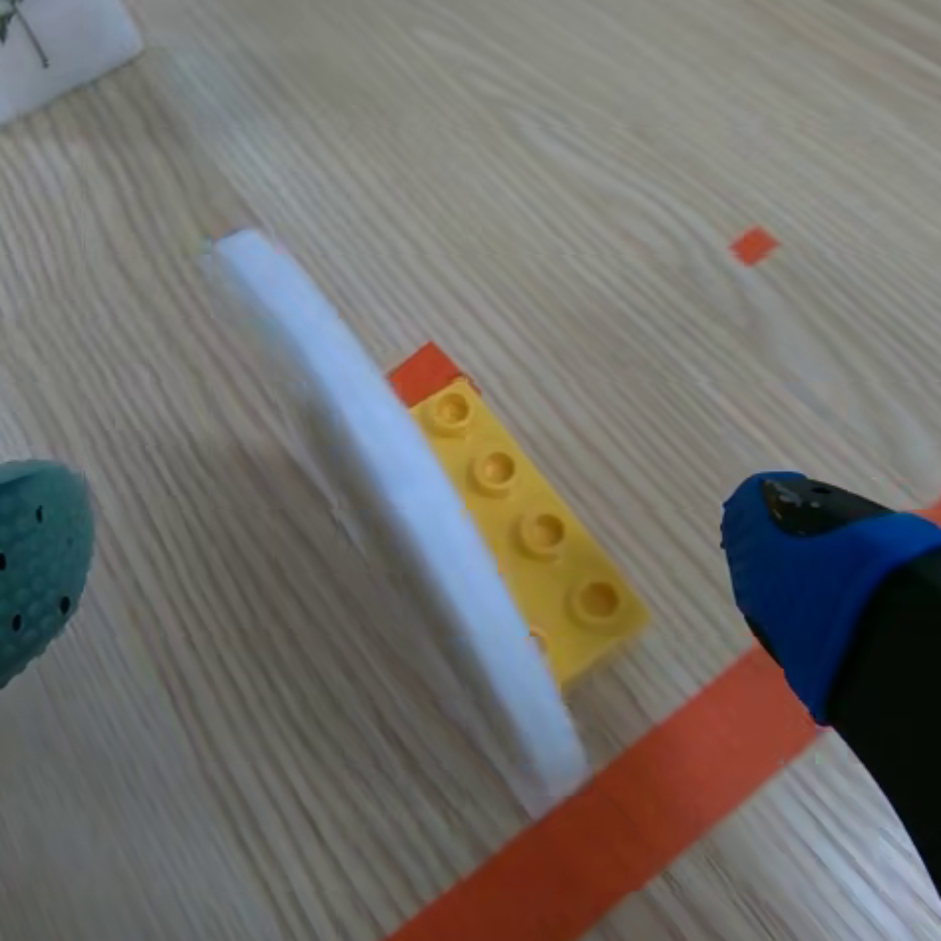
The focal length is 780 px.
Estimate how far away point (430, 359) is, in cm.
19.0
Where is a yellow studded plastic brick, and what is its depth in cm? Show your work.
Position in the image: (577, 605)
Endpoints: (452, 383), (606, 653)
Size in the image = sqrt((606 - 452)^2 + (653 - 383)^2) = 311 px
Real size: about 6.1 cm
Distance = focal length * real size / size in the image = 780 * 6.1 / 311 = 15.3 cm
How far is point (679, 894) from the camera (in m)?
0.138
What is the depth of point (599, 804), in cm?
14.5
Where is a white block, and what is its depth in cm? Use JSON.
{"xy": [88, 38], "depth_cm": 23.3}
